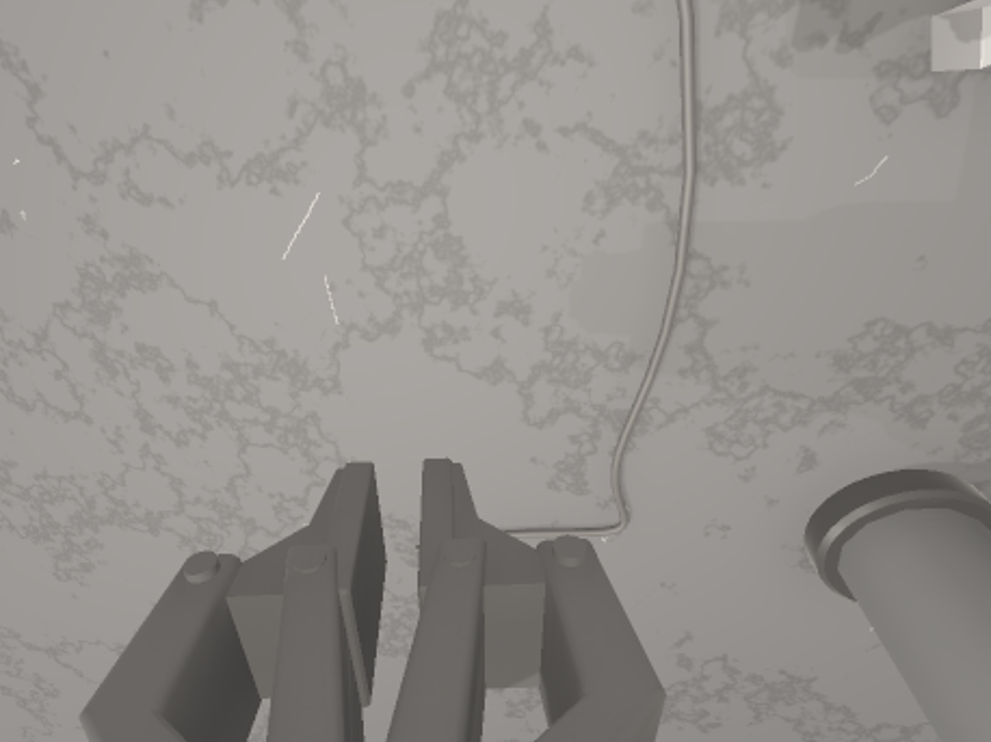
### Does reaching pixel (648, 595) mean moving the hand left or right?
right

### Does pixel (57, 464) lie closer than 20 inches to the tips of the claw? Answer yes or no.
yes

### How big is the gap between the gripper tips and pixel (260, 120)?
9 inches

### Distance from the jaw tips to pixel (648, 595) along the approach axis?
7 inches

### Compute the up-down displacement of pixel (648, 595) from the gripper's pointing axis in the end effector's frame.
down 9 inches

